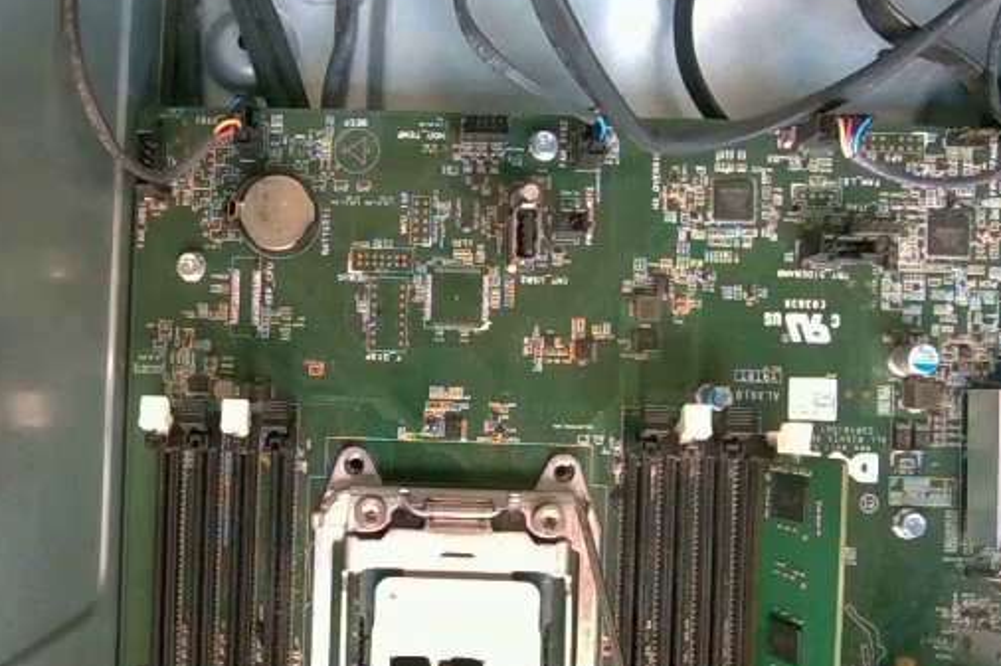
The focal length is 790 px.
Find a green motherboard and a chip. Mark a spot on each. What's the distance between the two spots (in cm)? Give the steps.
Green motherboard: pixel (469, 299), depth: about 21.1 cm
Chip: pixel (734, 192), depth: about 21.0 cm
Gap across the image: about 7.7 cm
Depth gap = 21.1 - 21.0 = 0.1 cm
Distance = sqrt(gap across the image^2 + depth gap^2) = sqrt(7.7^2 + 0.1^2) = 7.7 cm
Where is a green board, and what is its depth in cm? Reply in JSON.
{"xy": [465, 368], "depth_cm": 21.1}
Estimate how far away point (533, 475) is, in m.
0.210
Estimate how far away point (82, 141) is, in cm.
18.7
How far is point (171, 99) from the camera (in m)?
0.226
